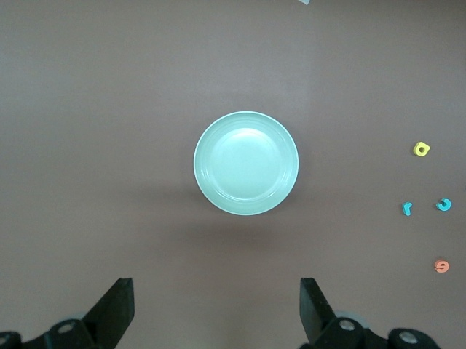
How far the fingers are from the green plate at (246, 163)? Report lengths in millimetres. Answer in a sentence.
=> The Euclidean distance from the gripper fingertips to the green plate at (246, 163) is 397 mm.
